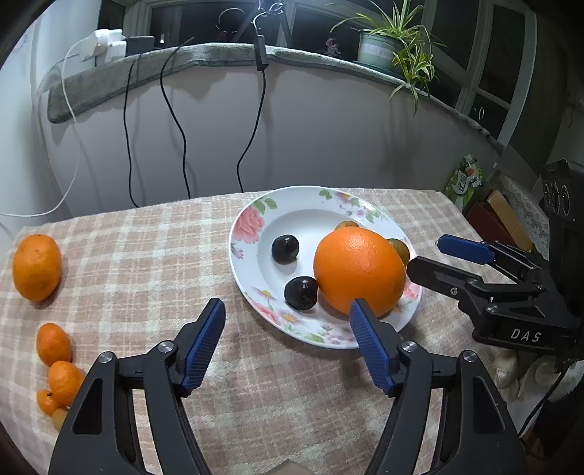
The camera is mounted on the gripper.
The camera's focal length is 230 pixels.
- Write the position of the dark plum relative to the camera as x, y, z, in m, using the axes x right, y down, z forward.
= (0.010, 0.036, 0.159)
